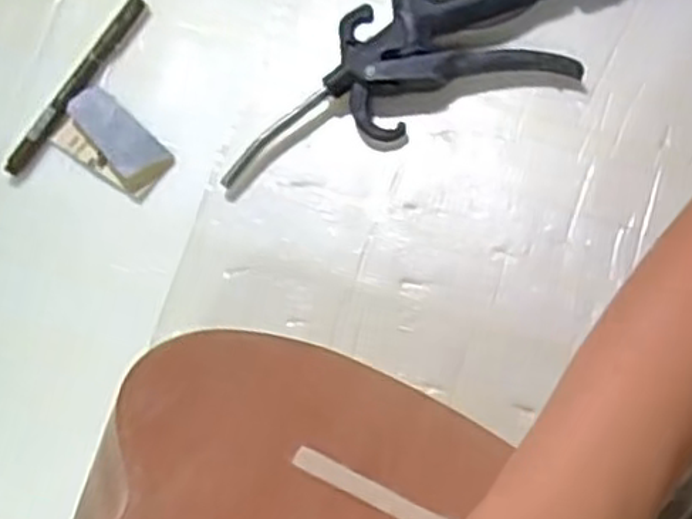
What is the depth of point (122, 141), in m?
0.536
